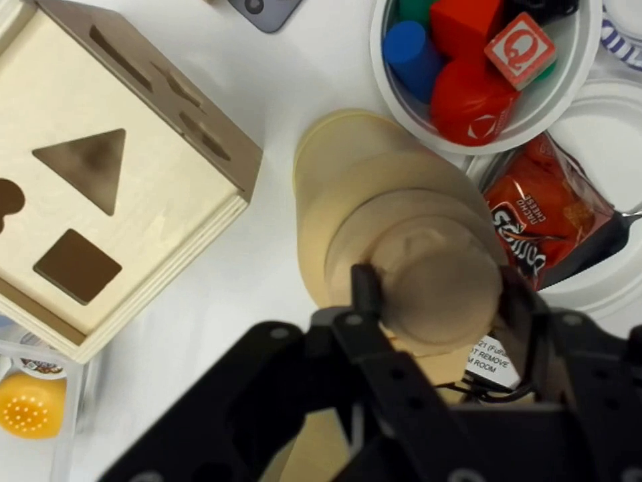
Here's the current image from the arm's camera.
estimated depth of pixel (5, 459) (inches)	19
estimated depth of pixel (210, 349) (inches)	18
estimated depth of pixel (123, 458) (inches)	3
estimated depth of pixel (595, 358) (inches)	4
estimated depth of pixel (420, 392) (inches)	4
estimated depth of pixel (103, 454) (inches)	20
